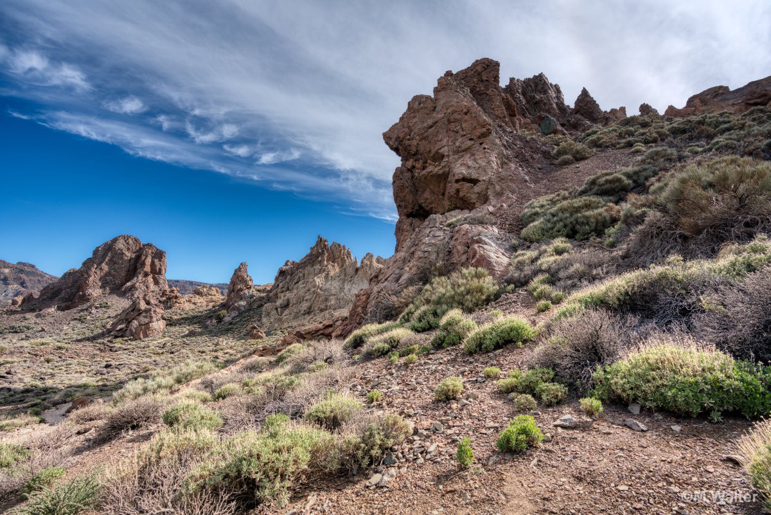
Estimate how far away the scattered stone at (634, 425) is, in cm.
306.6
